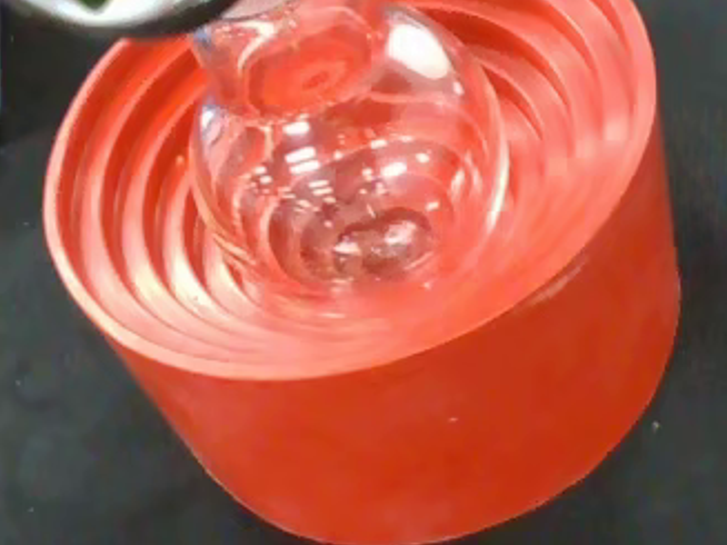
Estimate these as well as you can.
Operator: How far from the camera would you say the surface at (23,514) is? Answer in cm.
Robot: 23.7 cm
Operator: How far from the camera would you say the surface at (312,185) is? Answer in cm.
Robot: 20.6 cm
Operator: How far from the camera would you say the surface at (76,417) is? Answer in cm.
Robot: 24.8 cm
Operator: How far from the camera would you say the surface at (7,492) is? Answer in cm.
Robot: 24.1 cm
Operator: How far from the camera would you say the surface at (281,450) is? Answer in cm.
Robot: 19.5 cm
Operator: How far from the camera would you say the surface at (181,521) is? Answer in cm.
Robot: 22.8 cm
